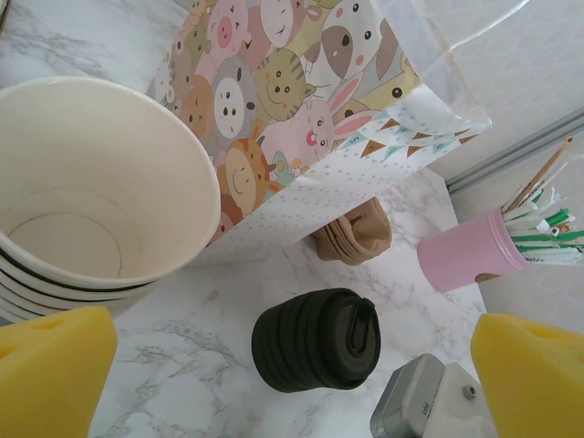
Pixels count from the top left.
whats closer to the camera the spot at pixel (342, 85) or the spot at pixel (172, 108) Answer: The spot at pixel (342, 85).
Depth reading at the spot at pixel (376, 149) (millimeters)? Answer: I'd say 230 mm.
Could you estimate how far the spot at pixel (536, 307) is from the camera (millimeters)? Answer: 739 mm.
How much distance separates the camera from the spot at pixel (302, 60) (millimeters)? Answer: Close to 226 mm.
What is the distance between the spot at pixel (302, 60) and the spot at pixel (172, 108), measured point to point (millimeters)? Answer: Looks like 177 mm.
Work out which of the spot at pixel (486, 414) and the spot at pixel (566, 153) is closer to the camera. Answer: The spot at pixel (486, 414) is in front.
